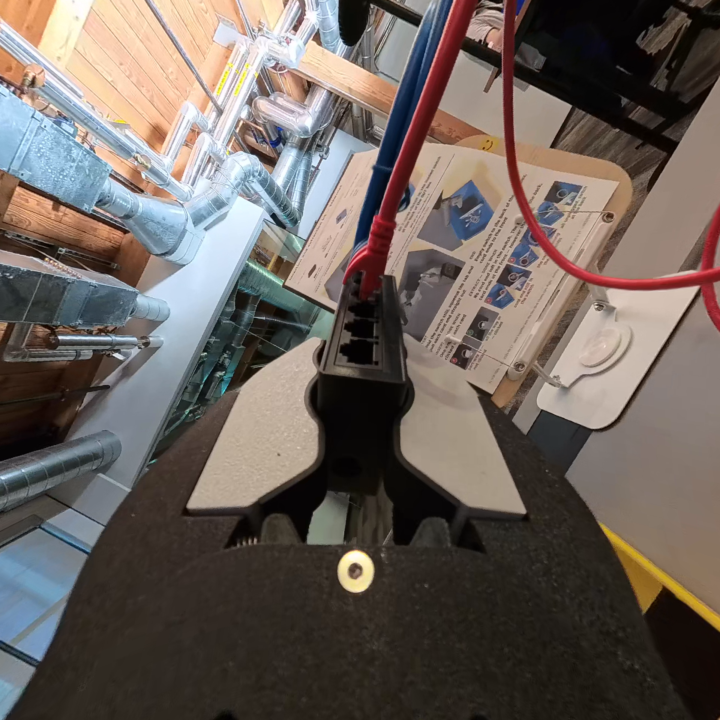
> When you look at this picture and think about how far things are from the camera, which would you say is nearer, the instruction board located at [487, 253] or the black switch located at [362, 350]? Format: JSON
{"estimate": "black switch"}
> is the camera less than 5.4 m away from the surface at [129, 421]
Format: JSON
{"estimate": true}
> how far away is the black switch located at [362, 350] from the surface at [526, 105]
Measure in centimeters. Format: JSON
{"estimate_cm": 593.3}
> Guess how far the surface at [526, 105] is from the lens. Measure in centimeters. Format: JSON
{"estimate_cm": 423.1}
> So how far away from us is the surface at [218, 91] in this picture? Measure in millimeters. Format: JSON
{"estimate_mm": 2478}
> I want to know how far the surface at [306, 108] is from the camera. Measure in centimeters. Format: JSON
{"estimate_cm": 293.7}
